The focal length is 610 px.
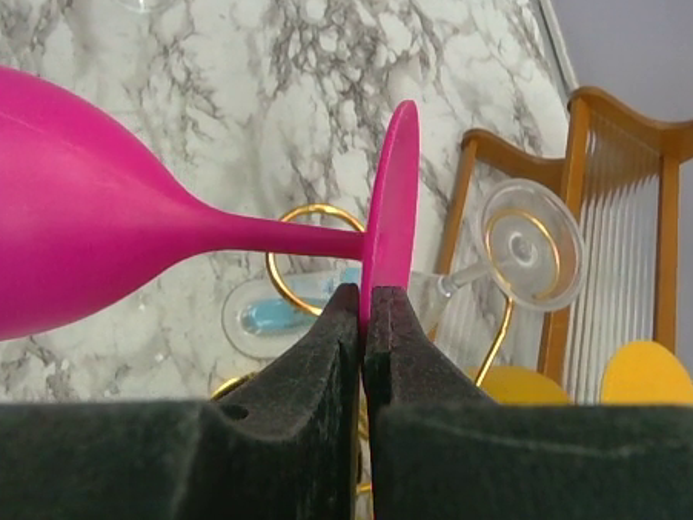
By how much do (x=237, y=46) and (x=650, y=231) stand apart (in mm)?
473

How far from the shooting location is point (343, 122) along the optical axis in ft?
2.118

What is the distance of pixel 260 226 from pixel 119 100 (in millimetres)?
459

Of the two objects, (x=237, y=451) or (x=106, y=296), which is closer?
(x=237, y=451)

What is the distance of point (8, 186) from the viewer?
0.140 meters

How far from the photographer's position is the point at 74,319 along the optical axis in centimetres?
16.6

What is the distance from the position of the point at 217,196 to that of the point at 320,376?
494mm

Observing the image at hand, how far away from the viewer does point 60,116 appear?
0.150 metres

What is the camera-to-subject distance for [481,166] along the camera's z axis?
706mm

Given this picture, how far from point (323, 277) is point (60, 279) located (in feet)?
1.426

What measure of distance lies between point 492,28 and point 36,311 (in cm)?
76.3

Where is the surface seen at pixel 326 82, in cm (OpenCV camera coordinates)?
(-2.1, -19.3, 65.2)

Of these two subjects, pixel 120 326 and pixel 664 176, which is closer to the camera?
pixel 120 326

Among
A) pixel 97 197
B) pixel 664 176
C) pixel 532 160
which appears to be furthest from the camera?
pixel 532 160

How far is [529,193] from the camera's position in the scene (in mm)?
308

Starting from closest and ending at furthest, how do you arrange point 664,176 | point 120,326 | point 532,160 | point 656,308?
point 120,326
point 656,308
point 664,176
point 532,160

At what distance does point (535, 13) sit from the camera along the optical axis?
2.749ft

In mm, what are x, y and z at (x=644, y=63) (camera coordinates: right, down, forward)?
(384, -252, 733)

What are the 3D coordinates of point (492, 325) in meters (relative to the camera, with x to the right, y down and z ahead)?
(0.158, 0.070, 0.648)

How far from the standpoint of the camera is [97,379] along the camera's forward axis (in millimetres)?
486

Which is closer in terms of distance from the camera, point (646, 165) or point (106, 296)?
point (106, 296)

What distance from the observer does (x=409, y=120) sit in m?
0.157

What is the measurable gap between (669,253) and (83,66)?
1.875 ft
